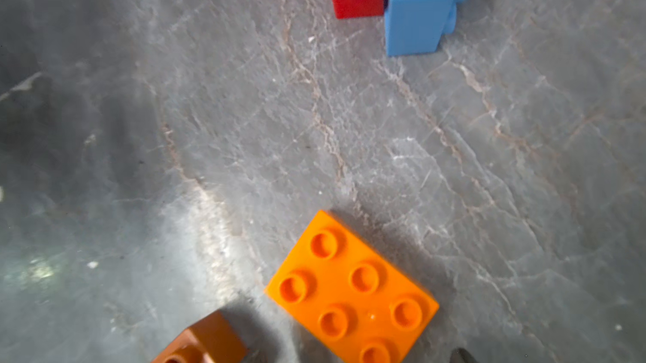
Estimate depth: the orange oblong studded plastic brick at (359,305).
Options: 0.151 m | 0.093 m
0.093 m
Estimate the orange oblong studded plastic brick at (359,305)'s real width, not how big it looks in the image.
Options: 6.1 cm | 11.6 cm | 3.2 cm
3.2 cm
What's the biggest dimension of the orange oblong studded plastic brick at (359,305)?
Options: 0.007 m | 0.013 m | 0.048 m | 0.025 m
0.048 m
